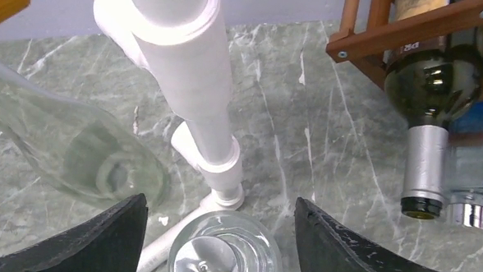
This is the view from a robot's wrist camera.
If horizontal pixel positions are counted from the image's left edge, is the wine bottle at (434, 72)'s value larger or smaller than the gripper's?
(A) smaller (B) larger

B

If the arm jogs its gripper a bit to the left in the camera image, does that move it toward or away from the wine bottle at (434, 72)?
(A) away from (B) toward

A

